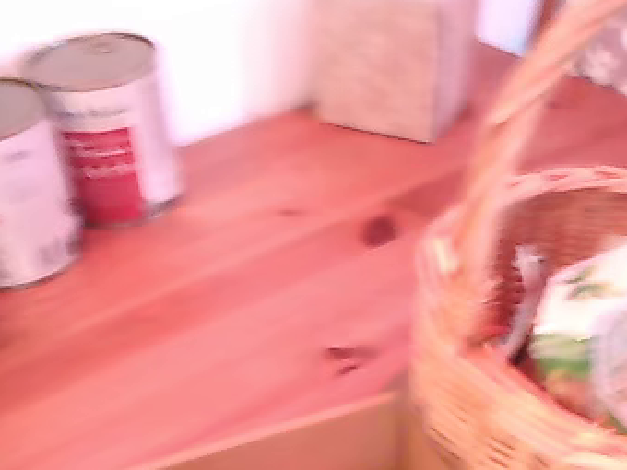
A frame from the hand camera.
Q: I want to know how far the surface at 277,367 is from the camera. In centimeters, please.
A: 50.0 centimeters or so.
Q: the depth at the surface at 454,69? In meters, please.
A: Approximately 0.728 meters.
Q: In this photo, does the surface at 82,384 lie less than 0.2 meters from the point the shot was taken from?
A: No
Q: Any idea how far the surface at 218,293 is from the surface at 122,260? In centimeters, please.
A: 8.7 centimeters
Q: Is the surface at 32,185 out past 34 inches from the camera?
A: No
